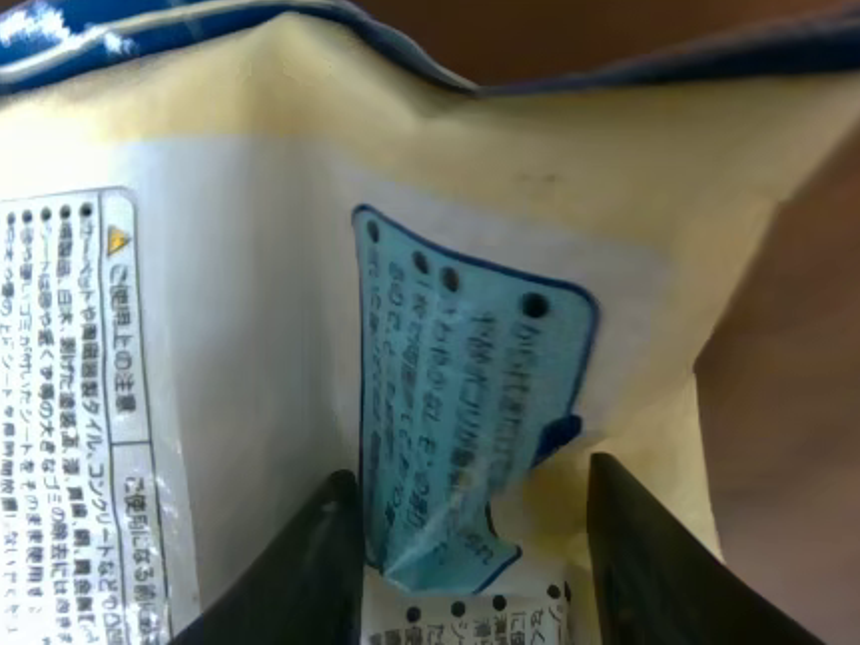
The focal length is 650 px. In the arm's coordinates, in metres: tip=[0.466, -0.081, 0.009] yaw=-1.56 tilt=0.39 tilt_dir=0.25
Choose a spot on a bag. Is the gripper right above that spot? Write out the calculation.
Bag: pixel (296, 258)
Spot straight below the gripper: (451, 520)
Error right in the picture ≈ -0.026 m
Error up in the picture ≈ 0.038 m
Picture right, in the arm's axes = (cos(yaw), sin(yaw)) = (cos(-1.56), sin(-1.56)) = (0.011, -1.000)
Picture up, in the arm's axes = (-sin(yaw), cos(yaw)) = (1.000, 0.011)
Move = error right × picture right + error up × picture up = -0.026 × (0.011, -1.000) + 0.038 × (1.000, 0.011) = (0.038, 0.026) m
Goal = tip + move = (0.466, -0.081) + (0.038, 0.026) = (0.504, -0.055) m
Distance to move = √(0.038² + 0.026²) = 0.046 m
Lined up (within 0.02 m)? 0.046 ≥ 0.02, so no
